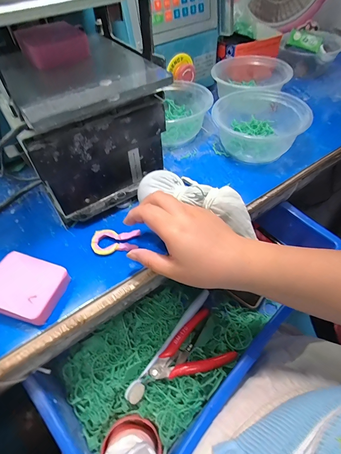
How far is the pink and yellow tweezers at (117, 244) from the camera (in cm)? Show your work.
Edges: (91, 246), (138, 247)
True size across the view ≈ 5.6 cm
Size in pixels = √((138 - 91)² + (247 - 246)²) = 47 px
Focal length ≈ 270 px
Distance = focal length × true size / size in pixels = 270 × 5.6 / 47 = 32.2 cm
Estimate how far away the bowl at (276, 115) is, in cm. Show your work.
Edges: (212, 119), (312, 119)
True size across the view ≈ 15.9 cm
Size in pixels = 312 - 212 = 100 px
Distance = focal length × true size / size in pixels = 270 × 15.9 / 100 = 42.9 cm
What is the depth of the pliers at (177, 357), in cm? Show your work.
Edges: (148, 374), (238, 353)
True size across the view ≈ 12.6 cm
Size in pixels = √((238 - 148)² + (374 - 353)²) = 92 px
Distance = focal length × true size / size in pixels = 270 × 12.6 / 92 = 37.0 cm
